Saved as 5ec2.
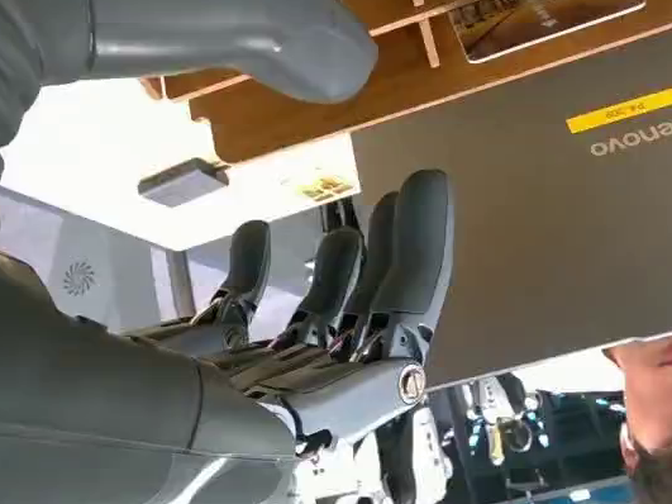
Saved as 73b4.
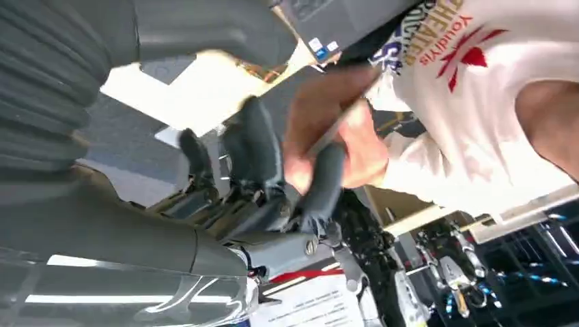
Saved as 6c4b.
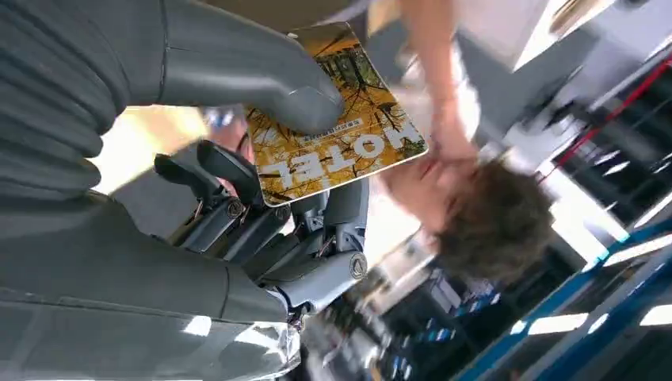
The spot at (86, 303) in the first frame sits 1.449 m from the camera.
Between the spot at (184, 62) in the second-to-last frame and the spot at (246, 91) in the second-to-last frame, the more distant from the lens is the spot at (246, 91) in the second-to-last frame.
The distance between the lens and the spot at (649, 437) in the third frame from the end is 0.606 m.
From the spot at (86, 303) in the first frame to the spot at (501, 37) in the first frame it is 1.472 m.
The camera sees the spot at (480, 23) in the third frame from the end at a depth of 0.170 m.
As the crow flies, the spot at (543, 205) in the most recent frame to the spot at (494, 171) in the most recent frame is 0.094 m.
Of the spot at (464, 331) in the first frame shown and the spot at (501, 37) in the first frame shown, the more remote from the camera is the spot at (464, 331) in the first frame shown.
